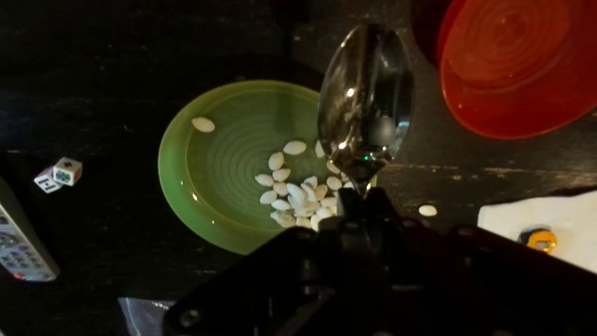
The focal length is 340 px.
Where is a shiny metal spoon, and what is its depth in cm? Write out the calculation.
Location: (366, 93)
Opposite edges: (355, 188), (374, 23)
Apparent size = √((374 − 355)² + (188 − 23)²) = 166 px
True size ≈ 7.2 cm
Distance = focal length × true size ÷ apparent size = 340 × 7.2 ÷ 166 = 14.7 cm
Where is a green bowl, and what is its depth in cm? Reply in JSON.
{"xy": [175, 186], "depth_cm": 30.3}
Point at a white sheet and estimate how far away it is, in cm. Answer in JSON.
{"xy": [550, 212], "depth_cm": 33.5}
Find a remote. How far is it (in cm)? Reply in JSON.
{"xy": [21, 238], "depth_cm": 34.3}
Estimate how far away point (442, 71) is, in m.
0.220
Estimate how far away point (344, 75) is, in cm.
14.6
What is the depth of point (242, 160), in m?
0.300
